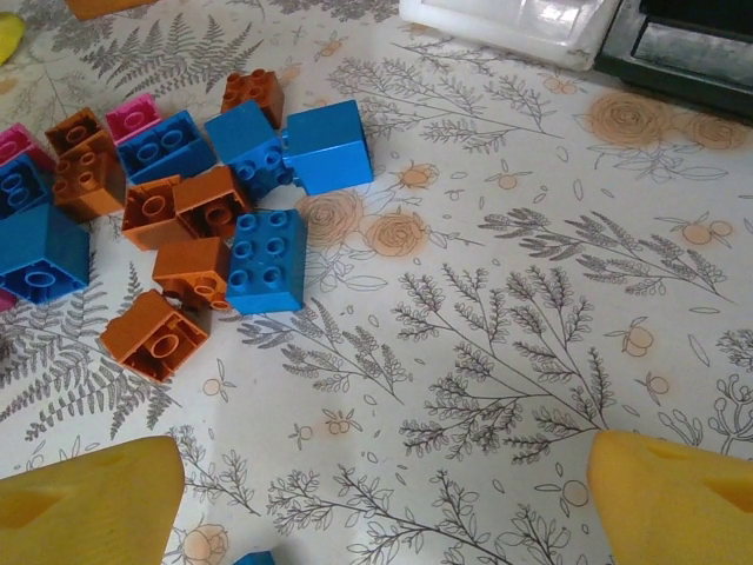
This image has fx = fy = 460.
The blue brick at pixel [267, 259] width?
A: 35 mm B: 18 mm C: 10 mm
A
Order the blue brick at pixel [267, 259] and the pink brick at pixel [132, 118] by distance to the camera: which is closest?
A: the blue brick B: the pink brick
A
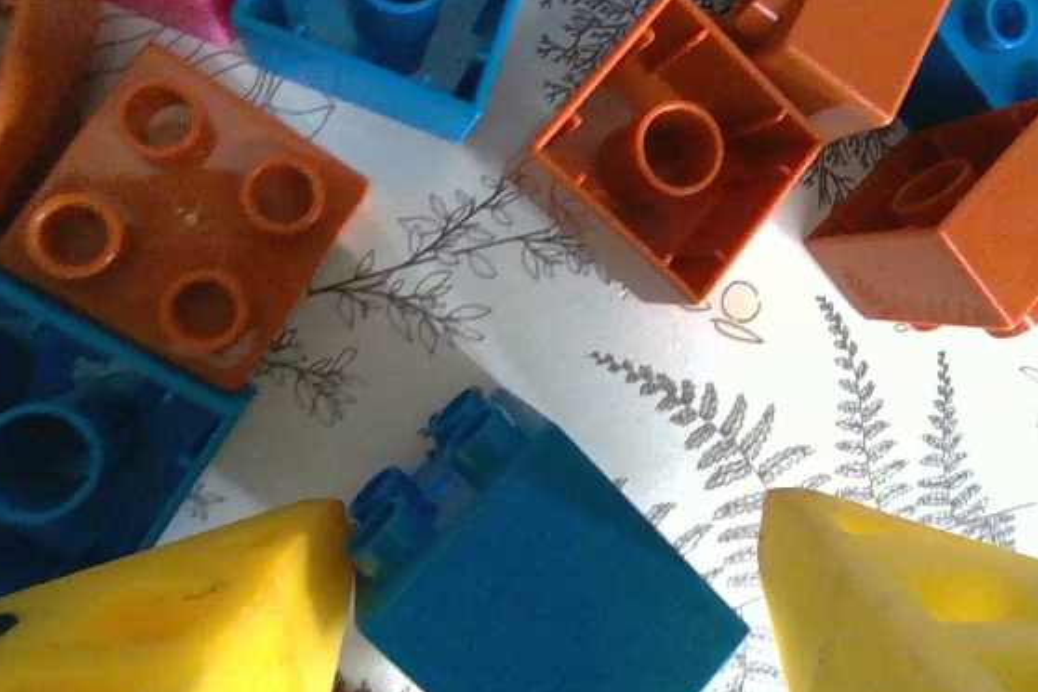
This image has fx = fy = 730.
The orange brick at pixel [186, 218] width?
A: 30 mm B: 111 mm C: 58 mm
A
